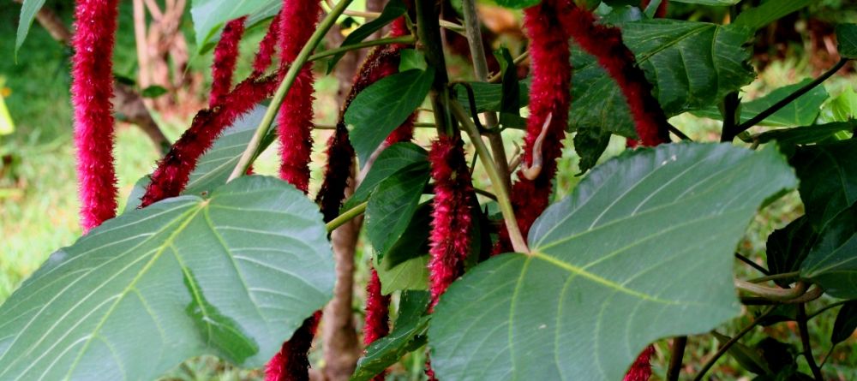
Question: For my lab report, what is the width of the crimson flower tassel @ (449, 214)? Answer in cm.
Answer: 1.9 cm

Question: how far is the crimson flower tassel @ (449, 214) from the large green leaf @ (668, 68) in real life
Answer in cm.
Answer: 25.3 cm

Question: Work out which of the crimson flower tassel @ (449, 214) and the large green leaf @ (668, 68) is closer to the camera.
Answer: the crimson flower tassel

